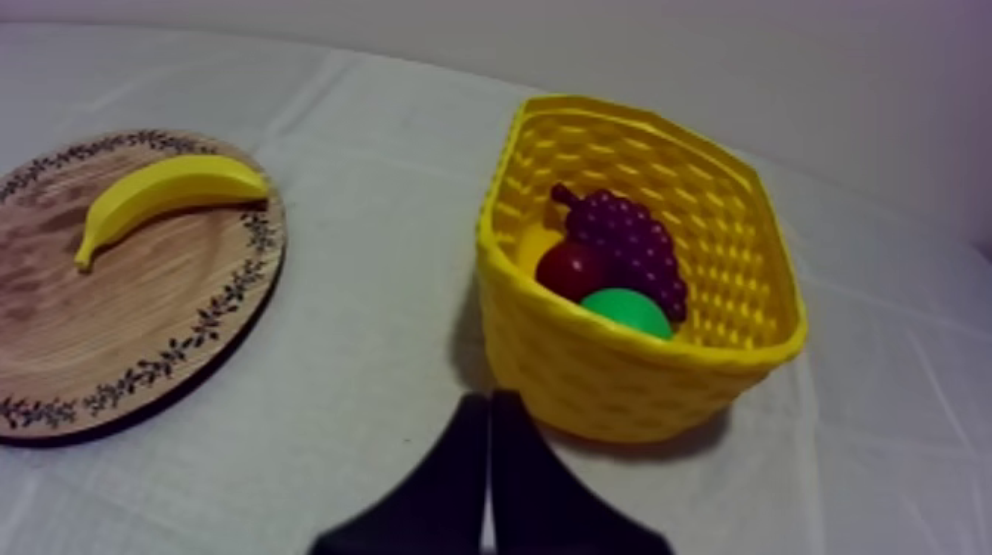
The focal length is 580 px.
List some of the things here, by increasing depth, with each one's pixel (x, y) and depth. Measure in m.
- yellow basket: [582, 374], 0.260 m
- round wooden plate: [80, 353], 0.267 m
- green fruit: [628, 307], 0.316 m
- yellow banana: [177, 182], 0.348 m
- dark red fruit: [572, 270], 0.357 m
- purple grape bunch: [638, 248], 0.378 m
- yellow fruit: [536, 241], 0.409 m

